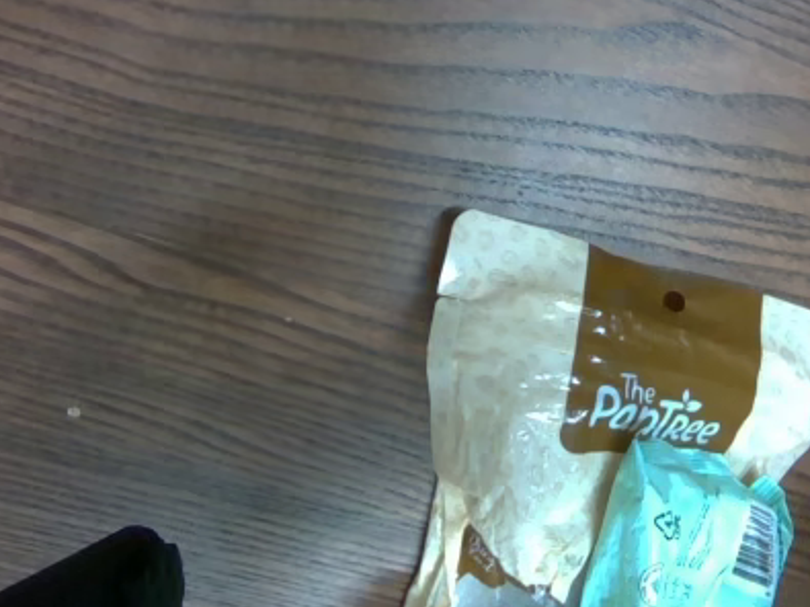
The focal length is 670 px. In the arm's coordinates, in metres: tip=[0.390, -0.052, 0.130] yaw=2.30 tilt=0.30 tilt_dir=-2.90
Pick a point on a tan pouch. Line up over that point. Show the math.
Tan pouch: at (599, 349)
Going straight down, the gripper lands at: (439, 376)
Gap right in the picture ≈ 0.048 m
Gap up in the picture ≈ 0.008 m
Picture right, in the arm's axes = (cos(yaw), sin(yaw)) = (cos(2.30), sin(2.30)) = (-0.666, 0.746)
Picture up, in the arm's axes = (-sin(yaw), cos(yaw)) = (-0.746, -0.666)
Move = gap right × picture right + gap up × picture up = 0.048 × (-0.666, 0.746) + 0.008 × (-0.746, -0.666) = (-0.038, 0.030) m
Target = tip + move = (0.390, -0.052) + (-0.038, 0.030) = (0.352, -0.022) m
Length of the move = √((-0.038)² + 0.030²) = 0.048 m
Lined up before moving (within 0.02 m)? 0.048 ≥ 0.02, so no
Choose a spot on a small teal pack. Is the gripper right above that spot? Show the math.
Small teal pack: at (694, 542)
Going straight down, the gripper lands at: (439, 376)
Gap right in the picture ≈ 0.076 m
Gap up in the picture ≈ -0.049 m
Picture right, in the arm's axes = (cos(yaw), sin(yaw)) = (cos(2.30), sin(2.30)) = (-0.666, 0.746)
Picture up, in the arm's axes = (-sin(yaw), cos(yaw)) = (-0.746, -0.666)
Move = gap right × picture right + gap up × picture up = 0.076 × (-0.666, 0.746) + (-0.049) × (-0.746, -0.666) = (-0.014, 0.089) m
Target = tip + move = (0.390, -0.052) + (-0.014, 0.089) = (0.376, 0.037) m
Length of the move = √((-0.014)² + 0.089²) = 0.090 m
Lined up (within 0.02 m)? 0.090 ≥ 0.02, so no
